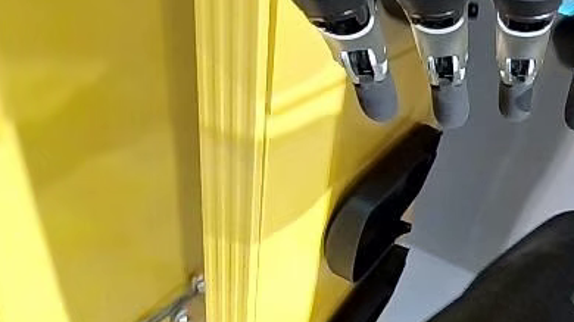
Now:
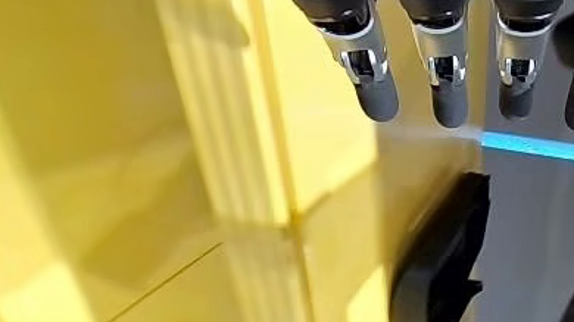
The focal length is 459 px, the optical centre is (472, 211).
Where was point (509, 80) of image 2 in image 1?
on the gripper
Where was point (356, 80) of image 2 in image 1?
on the gripper
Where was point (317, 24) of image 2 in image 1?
on the gripper
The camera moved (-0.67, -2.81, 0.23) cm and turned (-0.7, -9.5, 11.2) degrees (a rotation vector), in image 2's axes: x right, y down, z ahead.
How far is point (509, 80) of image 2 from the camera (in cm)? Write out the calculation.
Same point in image 1: it moves with the camera, so can't triangulate
Depth by eye ≈ 17.5 cm
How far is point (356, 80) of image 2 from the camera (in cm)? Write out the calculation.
Same point in image 1: it moves with the camera, so can't triangulate
Depth by eye ≈ 15.8 cm
